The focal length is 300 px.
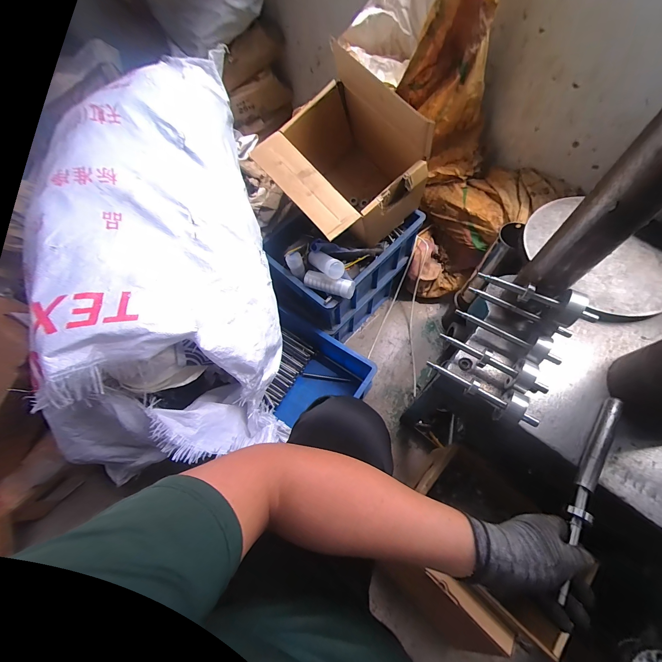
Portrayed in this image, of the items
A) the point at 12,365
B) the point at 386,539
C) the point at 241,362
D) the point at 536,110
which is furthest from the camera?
the point at 536,110

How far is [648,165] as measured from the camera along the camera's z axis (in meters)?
0.273

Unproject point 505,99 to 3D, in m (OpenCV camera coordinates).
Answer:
(0.487, -0.644, 0.830)

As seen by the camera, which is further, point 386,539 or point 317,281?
point 317,281

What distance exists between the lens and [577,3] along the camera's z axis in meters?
0.627

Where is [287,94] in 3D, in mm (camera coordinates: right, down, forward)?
(-190, -1024, 1290)

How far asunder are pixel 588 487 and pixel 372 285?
63.4cm

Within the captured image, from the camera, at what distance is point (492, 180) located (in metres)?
0.891

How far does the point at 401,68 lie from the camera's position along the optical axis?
30.01 inches

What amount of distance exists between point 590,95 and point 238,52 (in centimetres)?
111.8

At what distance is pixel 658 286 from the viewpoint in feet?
1.624

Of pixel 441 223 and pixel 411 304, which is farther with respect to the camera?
pixel 411 304

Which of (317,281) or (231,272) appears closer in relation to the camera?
(231,272)

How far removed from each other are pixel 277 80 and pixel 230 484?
149.7cm

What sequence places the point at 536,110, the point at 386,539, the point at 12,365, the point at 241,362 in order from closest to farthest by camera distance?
the point at 386,539 → the point at 241,362 → the point at 12,365 → the point at 536,110

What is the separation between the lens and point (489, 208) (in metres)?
0.844

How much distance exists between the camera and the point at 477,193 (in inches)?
34.49

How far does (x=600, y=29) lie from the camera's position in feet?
2.120

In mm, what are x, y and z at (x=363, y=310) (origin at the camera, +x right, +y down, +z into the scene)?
(109, -69, 1001)

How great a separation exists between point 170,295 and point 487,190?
35.12 inches

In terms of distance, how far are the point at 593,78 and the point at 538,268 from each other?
65.6 cm

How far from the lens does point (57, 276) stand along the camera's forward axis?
0.461 metres

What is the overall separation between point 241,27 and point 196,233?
902mm
